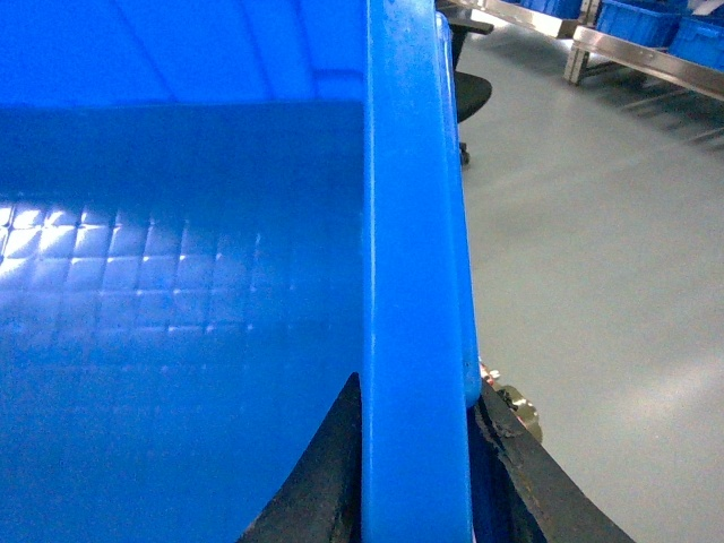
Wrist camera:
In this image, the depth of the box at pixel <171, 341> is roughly 23.6 cm.
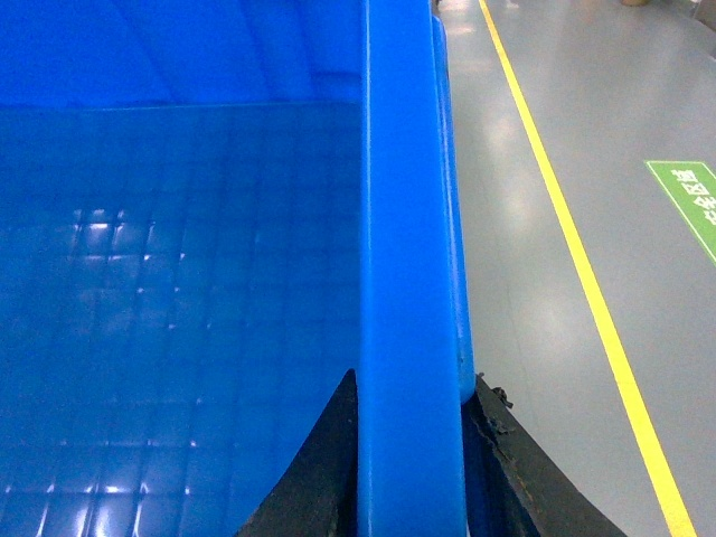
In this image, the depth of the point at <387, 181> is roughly 8.2 cm.
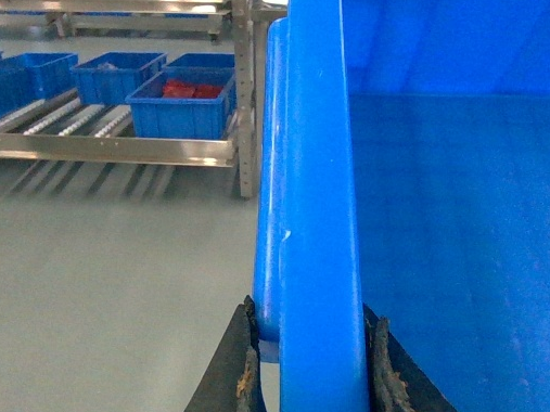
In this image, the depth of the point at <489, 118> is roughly 30.3 cm.
